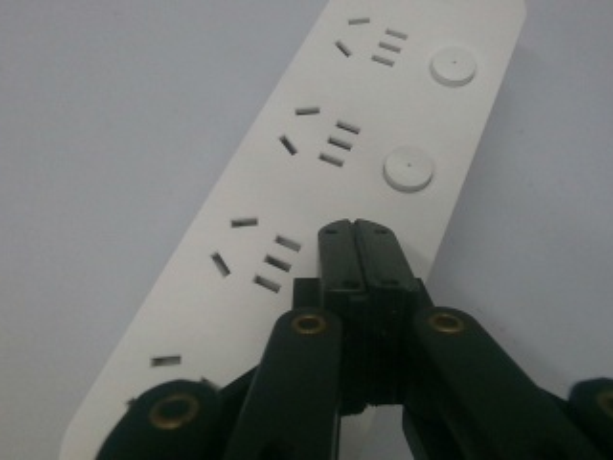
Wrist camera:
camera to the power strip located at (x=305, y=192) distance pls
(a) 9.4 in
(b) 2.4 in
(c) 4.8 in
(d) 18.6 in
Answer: c
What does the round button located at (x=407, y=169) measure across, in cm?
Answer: 1.4 cm
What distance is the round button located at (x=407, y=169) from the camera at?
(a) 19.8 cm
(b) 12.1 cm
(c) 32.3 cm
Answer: b
